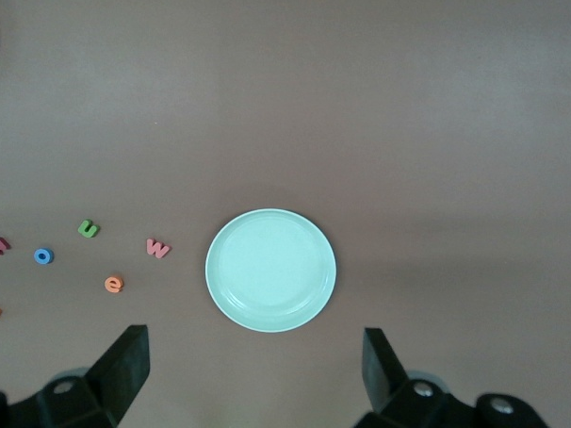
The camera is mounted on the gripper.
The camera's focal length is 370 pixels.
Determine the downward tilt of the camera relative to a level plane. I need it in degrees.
78
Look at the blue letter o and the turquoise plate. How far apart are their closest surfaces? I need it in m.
0.246
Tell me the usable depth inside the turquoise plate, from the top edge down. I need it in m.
0.016
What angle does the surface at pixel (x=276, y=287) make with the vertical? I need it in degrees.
88
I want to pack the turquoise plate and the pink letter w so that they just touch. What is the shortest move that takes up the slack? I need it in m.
0.064
